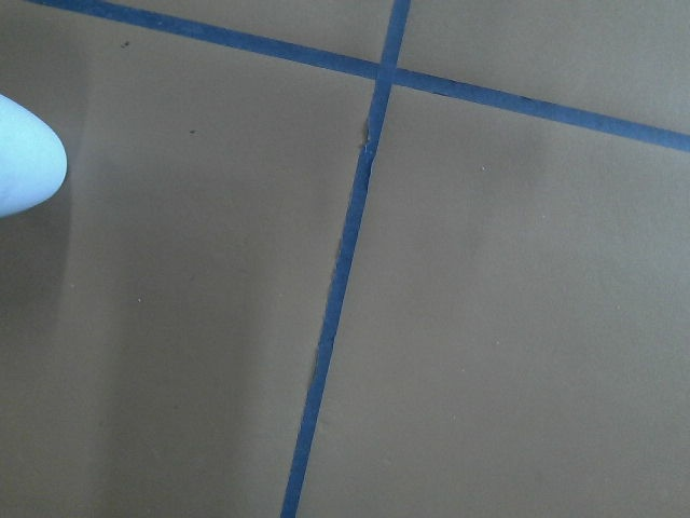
What's the depth to the spot at pixel [304, 296]?
Options: 648mm | 324mm
324mm
Distance from the spot at pixel [591, 323] to the spot at pixel [311, 317]?
Options: 185mm | 94mm | 48mm
185mm
Give me the direct distance from the spot at pixel [304, 296] to the spot at pixel [106, 25].
Options: 206mm | 112mm
206mm
Looking at this photo, what's the depth of the spot at pixel [591, 323]?
Options: 329mm | 223mm | 151mm
329mm
Can you estimate how far the spot at pixel [628, 484] is from the spot at pixel [208, 486]?
Options: 287mm | 99mm | 488mm | 169mm
287mm
In this picture, how far from the camera is the spot at pixel [208, 486]?
Options: 101mm | 336mm | 184mm | 613mm
336mm
